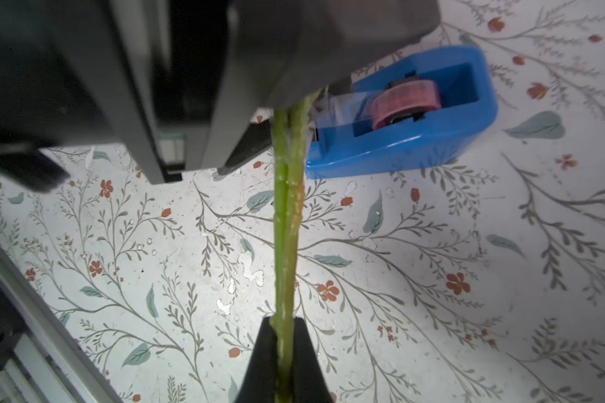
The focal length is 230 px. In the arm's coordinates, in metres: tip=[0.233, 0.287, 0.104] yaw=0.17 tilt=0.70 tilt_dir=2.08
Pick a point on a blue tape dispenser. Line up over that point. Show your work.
Blue tape dispenser: pixel (415, 112)
Where the gripper would land: (315, 292)
Offset right in the picture: about 0.067 m
Offset up in the picture: about 0.104 m
Picture right, in the arm's axes = (cos(yaw), sin(yaw)) = (cos(0.17), sin(0.17)) = (0.986, 0.169)
Picture up, in the arm's axes = (-sin(yaw), cos(yaw)) = (-0.169, 0.986)
Move = offset right * picture right + offset up * picture up = 0.067 * (0.986, 0.169) + 0.104 * (-0.169, 0.986) = (0.048, 0.114) m
Goal = tip + move = (0.233, 0.287) + (0.048, 0.114) = (0.281, 0.401) m
Distance to move = sqrt(0.048^2 + 0.114^2) = 0.124 m
Lined up already (within 0.02 m)? 0.124 >= 0.02, so no
